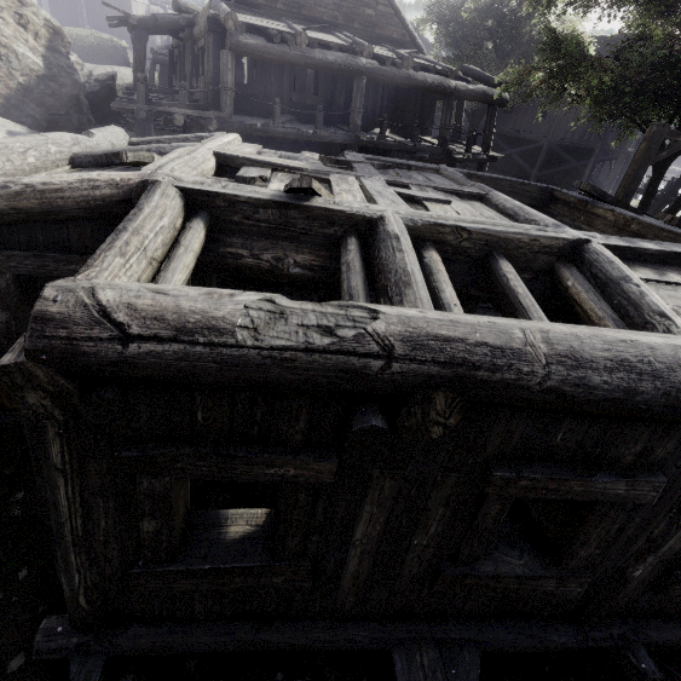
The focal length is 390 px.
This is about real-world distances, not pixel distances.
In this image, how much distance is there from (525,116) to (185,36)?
74.4 feet

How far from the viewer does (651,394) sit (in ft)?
7.93

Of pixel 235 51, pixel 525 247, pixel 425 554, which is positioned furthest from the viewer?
pixel 235 51

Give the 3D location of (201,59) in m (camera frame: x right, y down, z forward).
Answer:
(-5.15, -10.36, 13.81)

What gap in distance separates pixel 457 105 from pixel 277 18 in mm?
9064

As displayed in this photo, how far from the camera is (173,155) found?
4.57 metres

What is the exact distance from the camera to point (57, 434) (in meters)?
2.20

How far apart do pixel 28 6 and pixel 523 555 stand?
70.9ft

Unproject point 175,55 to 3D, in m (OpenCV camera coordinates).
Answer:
(-9.62, -16.65, 21.77)

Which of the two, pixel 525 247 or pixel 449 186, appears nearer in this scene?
pixel 525 247

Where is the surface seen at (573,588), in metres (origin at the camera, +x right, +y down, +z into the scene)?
(1.98, 2.11, 3.42)

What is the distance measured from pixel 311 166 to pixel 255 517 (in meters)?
4.75

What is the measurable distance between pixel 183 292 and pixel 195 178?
7.24 ft

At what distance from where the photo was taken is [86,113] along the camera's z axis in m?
16.7

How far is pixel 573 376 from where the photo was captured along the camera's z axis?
7.54ft

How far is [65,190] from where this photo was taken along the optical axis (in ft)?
11.7

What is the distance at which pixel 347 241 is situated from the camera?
12.3 ft

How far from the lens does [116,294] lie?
1984mm

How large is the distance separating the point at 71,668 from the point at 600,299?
17.9 feet

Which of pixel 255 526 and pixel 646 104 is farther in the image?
pixel 646 104

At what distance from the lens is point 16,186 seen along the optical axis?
3522 millimetres

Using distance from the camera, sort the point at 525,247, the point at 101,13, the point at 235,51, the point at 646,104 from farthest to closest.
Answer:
the point at 101,13
the point at 646,104
the point at 235,51
the point at 525,247

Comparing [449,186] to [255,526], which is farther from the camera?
[449,186]
